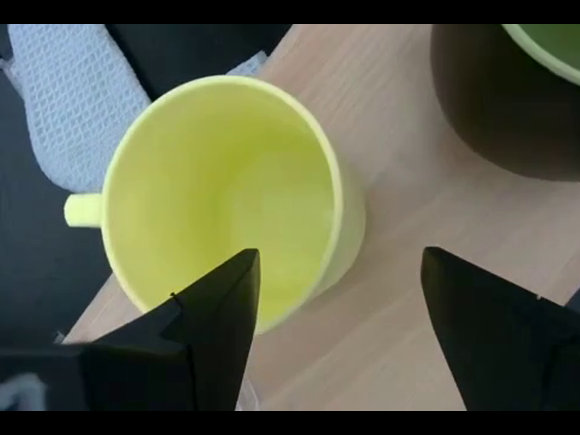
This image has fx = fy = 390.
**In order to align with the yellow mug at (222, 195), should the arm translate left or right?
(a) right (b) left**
b

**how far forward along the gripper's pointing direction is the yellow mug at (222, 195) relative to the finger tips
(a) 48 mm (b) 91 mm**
b

